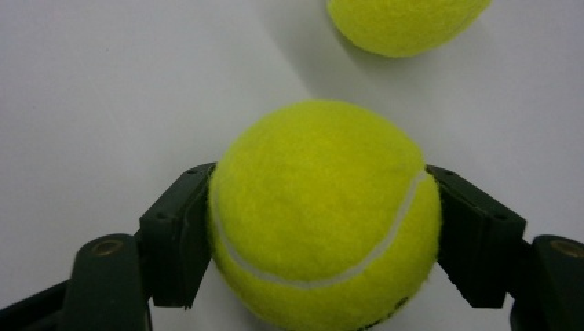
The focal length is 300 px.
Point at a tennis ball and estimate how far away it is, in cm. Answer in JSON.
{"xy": [322, 226], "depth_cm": 6.5}
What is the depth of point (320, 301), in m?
0.065
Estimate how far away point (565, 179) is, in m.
0.144
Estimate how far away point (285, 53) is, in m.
0.141
